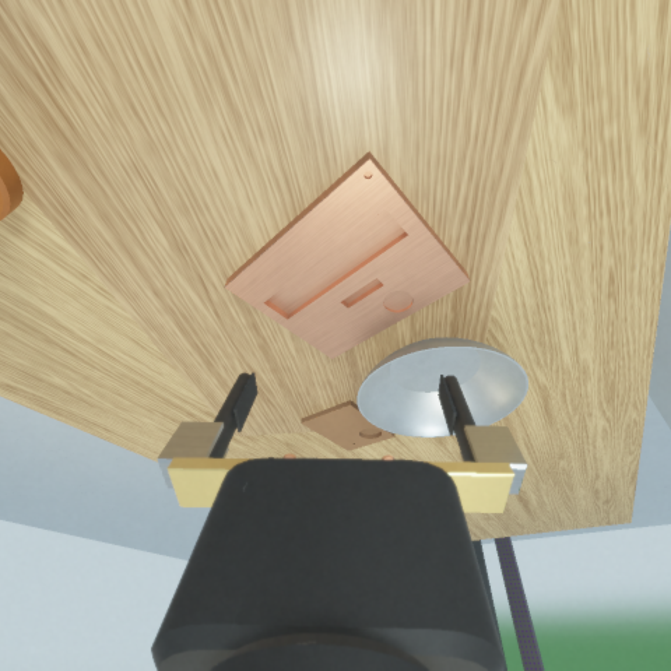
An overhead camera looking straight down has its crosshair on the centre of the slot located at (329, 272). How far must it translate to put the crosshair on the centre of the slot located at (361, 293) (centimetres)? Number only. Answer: 4
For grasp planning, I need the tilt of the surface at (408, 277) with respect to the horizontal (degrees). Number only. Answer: 0
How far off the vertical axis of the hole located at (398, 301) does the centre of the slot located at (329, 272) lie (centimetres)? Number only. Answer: 8
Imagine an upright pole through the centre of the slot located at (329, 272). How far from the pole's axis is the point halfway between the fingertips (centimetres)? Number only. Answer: 6
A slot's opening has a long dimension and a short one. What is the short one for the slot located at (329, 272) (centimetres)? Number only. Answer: 3
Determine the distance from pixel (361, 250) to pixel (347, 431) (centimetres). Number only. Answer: 36
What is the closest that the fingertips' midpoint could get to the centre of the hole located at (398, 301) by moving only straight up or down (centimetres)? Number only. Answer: 11
